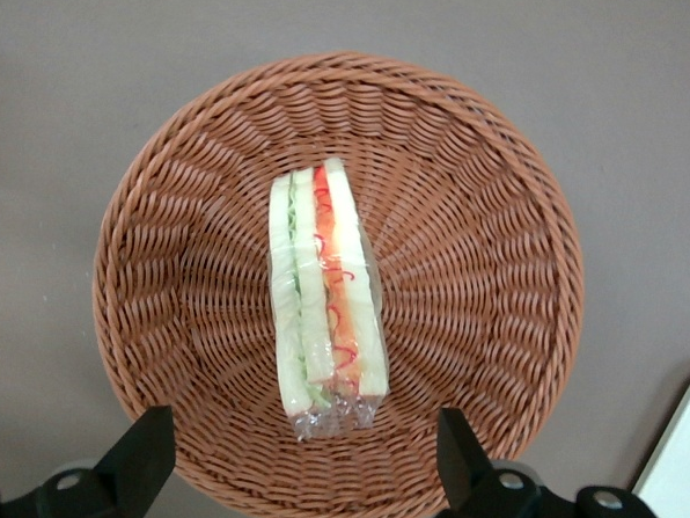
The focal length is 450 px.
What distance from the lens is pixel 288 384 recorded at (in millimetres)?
197

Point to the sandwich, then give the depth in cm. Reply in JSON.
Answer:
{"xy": [322, 296], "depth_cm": 21.9}

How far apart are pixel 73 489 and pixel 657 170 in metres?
0.371

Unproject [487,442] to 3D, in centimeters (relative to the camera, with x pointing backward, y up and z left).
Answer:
(-28.6, -11.8, -9.2)

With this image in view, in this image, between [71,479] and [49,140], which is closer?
[71,479]

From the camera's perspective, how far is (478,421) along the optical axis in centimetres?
29.7

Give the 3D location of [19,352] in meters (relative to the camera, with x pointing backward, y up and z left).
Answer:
(-0.322, -0.068, 0.238)

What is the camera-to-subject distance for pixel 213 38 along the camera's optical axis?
0.297 metres

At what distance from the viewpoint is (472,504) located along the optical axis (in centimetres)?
9.4

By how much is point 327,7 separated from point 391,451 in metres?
0.305

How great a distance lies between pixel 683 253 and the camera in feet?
1.059

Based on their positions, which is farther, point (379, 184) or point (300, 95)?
point (379, 184)

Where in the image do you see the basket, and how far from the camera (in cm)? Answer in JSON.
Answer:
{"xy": [490, 277], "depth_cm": 30.9}

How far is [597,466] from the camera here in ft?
1.125

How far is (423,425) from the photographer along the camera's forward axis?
31.9 centimetres

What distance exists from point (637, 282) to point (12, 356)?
1.503ft

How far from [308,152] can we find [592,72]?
19.9 cm

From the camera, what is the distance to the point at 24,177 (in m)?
0.305

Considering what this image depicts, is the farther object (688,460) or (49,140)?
(688,460)
